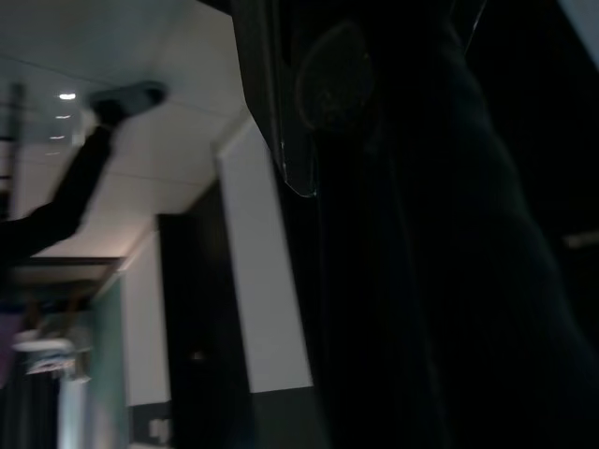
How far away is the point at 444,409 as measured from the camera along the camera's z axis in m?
0.059

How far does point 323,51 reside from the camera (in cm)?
8.0

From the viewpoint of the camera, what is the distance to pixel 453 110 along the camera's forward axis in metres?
0.059

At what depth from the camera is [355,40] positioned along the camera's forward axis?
0.245 feet

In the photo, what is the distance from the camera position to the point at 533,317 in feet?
0.185

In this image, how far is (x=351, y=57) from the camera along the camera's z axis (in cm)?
7.7

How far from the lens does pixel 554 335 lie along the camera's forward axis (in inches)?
2.21

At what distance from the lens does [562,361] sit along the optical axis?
5.6 cm

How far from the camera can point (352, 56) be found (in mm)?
77
